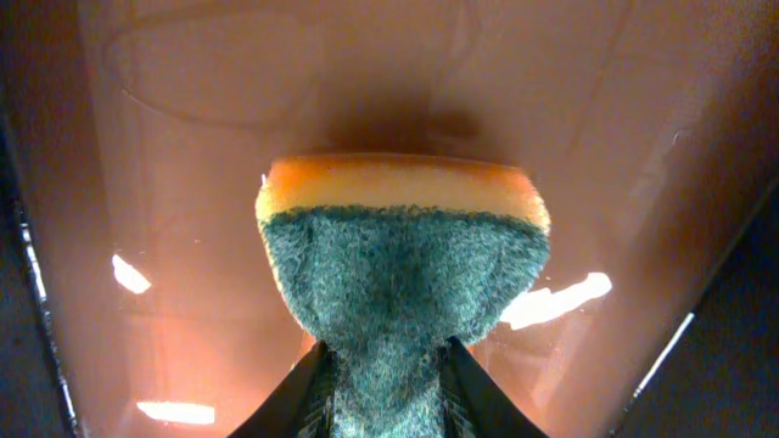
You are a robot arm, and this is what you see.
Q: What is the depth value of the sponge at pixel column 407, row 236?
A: Approx. 7.1 centimetres.
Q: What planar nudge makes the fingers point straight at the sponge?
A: Right 0.4 centimetres, then up 3.8 centimetres.
